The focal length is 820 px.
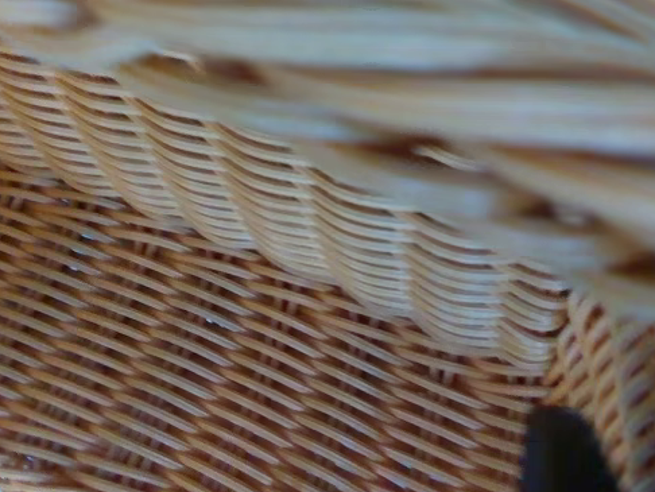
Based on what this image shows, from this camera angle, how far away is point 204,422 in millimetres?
229

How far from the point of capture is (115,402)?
0.767ft

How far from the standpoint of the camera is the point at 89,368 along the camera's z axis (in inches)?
9.42

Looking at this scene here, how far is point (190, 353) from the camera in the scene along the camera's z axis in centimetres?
23.9

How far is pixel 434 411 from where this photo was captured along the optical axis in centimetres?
22.4

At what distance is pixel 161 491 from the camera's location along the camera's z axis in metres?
0.22
